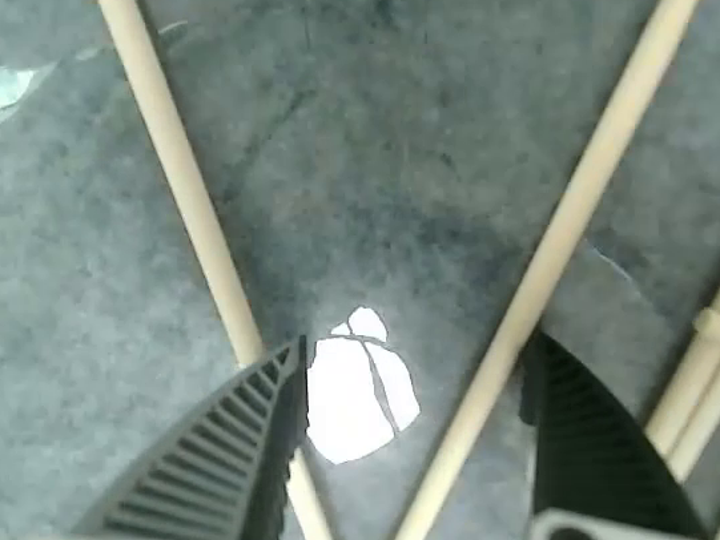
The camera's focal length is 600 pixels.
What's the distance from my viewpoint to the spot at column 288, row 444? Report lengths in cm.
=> 10.7 cm
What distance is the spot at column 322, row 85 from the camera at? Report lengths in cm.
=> 11.9 cm
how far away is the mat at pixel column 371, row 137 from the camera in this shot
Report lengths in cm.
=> 12.4 cm
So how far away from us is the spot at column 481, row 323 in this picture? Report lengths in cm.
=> 14.0 cm
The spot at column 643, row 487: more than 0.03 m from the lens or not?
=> yes
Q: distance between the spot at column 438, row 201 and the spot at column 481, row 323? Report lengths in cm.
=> 3.1 cm
